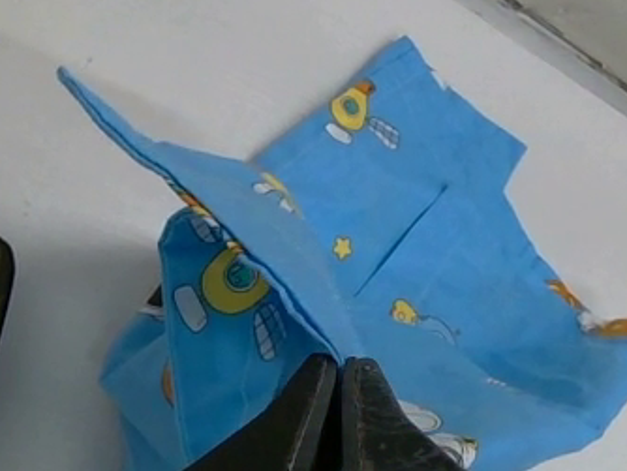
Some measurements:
What's the distance from my viewpoint to point 359,289? [centimeters]

38.1 cm

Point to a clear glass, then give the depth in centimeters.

no clear glass in view

distance from point 541,214 to point 184,45? [centimeters]

23.9 cm

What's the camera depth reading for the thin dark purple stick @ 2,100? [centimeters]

not in view

